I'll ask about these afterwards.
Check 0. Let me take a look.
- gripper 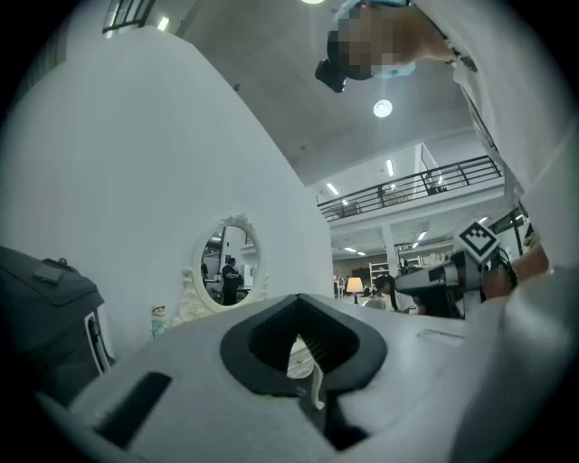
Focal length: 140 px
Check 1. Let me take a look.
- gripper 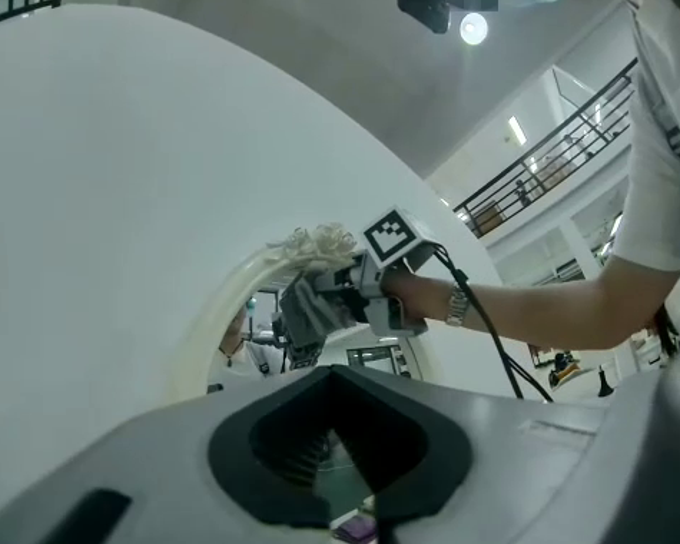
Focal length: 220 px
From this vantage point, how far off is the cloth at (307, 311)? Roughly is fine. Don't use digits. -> thirty-five centimetres
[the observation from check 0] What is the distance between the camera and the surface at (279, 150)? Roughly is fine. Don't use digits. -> one hundred fifty-nine centimetres
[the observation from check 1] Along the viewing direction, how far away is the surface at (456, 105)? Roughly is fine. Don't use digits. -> two hundred ninety-five centimetres
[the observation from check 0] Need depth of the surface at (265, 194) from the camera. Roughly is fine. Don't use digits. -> one hundred twenty-six centimetres
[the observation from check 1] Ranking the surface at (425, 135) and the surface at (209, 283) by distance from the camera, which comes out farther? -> the surface at (425, 135)
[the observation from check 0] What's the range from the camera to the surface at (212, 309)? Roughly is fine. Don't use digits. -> seventy centimetres
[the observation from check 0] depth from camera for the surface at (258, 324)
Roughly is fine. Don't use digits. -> seven centimetres
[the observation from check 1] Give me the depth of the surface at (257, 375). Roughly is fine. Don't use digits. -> thirty centimetres
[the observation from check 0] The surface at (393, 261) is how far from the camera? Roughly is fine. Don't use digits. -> two hundred eighty-nine centimetres
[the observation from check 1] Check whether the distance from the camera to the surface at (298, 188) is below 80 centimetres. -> yes
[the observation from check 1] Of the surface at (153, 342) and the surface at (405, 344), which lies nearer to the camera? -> the surface at (153, 342)
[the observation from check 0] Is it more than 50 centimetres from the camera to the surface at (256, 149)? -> yes
